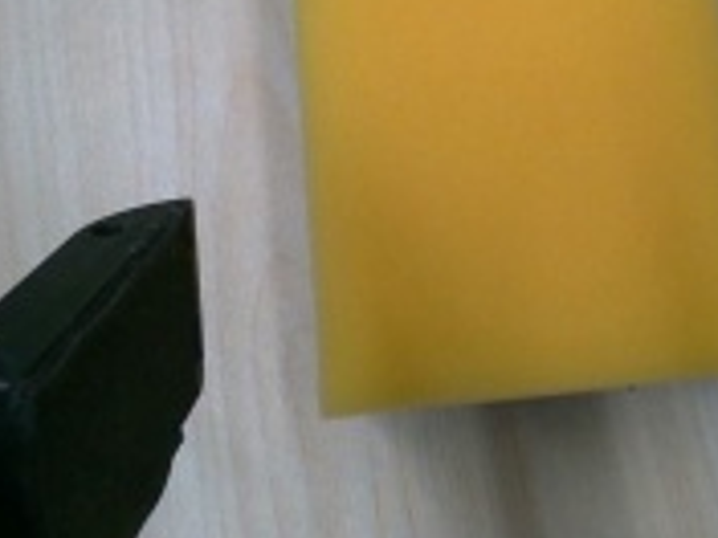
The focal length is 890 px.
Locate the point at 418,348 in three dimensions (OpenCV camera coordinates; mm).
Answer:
(9, 12, 134)

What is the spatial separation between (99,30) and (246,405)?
82 millimetres

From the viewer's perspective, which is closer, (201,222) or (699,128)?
(699,128)

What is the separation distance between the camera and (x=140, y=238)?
3.37 inches

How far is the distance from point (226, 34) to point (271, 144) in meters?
0.025

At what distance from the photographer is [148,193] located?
17.8cm

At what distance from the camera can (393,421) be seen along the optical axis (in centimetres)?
16.8

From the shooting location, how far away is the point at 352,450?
168mm

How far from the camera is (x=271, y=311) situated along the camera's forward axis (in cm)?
17.3

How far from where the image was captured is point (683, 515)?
0.521 ft

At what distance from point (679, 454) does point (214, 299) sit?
91mm

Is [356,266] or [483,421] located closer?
[356,266]

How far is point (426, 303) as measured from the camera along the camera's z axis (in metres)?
0.134

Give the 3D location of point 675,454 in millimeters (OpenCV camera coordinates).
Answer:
(58, 34, 160)

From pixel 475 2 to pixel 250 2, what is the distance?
60mm

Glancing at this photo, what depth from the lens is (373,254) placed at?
136 millimetres

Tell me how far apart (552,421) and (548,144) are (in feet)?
0.184

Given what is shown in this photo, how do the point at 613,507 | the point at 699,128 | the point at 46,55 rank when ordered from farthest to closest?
the point at 46,55 → the point at 613,507 → the point at 699,128

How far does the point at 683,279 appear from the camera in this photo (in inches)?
5.10

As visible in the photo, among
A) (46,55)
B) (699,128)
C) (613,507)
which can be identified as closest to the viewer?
(699,128)

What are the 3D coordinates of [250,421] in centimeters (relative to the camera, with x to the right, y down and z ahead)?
(-2.0, 2.8, 17.1)

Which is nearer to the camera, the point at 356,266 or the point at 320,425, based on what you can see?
the point at 356,266
